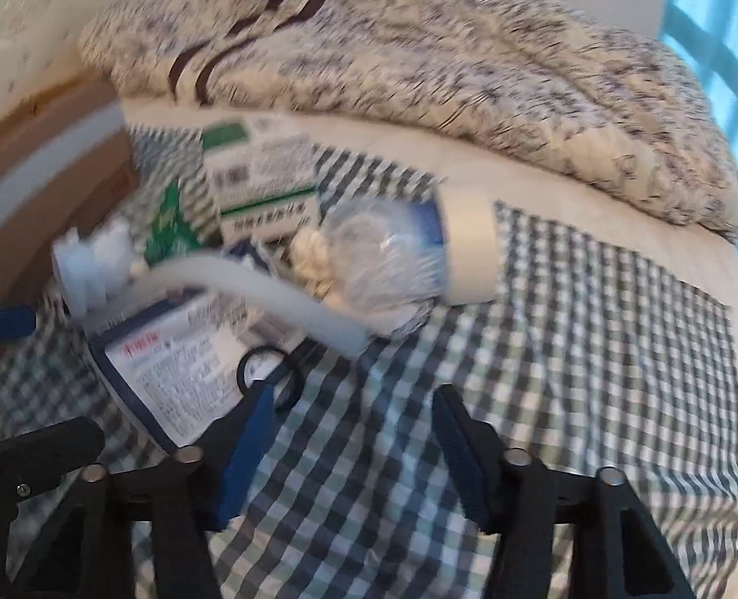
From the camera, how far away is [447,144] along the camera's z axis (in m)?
0.391

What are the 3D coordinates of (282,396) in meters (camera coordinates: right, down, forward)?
(-0.049, 0.056, 0.186)

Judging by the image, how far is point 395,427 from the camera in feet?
0.569

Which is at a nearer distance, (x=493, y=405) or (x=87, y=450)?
(x=87, y=450)

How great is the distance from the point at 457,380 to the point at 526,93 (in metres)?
0.390

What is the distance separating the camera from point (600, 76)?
1.191 ft

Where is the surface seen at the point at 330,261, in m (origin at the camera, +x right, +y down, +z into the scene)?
(-0.023, -0.023, 0.206)

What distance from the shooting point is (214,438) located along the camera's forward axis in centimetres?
7.7

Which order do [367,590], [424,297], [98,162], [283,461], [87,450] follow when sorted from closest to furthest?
1. [87,450]
2. [367,590]
3. [283,461]
4. [424,297]
5. [98,162]

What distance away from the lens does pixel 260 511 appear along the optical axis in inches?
5.76

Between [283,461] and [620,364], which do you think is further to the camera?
[620,364]

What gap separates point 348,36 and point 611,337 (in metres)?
0.688

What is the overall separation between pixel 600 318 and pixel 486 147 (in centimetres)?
26.0

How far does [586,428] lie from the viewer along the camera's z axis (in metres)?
0.168

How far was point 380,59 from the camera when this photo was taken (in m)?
0.389

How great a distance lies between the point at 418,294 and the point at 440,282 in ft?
0.046

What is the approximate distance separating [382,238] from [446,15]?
0.652 meters

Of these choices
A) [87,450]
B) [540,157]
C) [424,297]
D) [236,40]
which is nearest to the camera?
[87,450]

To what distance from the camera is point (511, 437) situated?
0.560 ft

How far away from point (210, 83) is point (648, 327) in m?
0.680

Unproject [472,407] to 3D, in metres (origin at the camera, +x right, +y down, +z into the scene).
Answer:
(0.059, 0.061, 0.183)

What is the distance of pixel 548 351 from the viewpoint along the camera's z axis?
0.691ft

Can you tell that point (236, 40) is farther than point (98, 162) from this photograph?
Yes
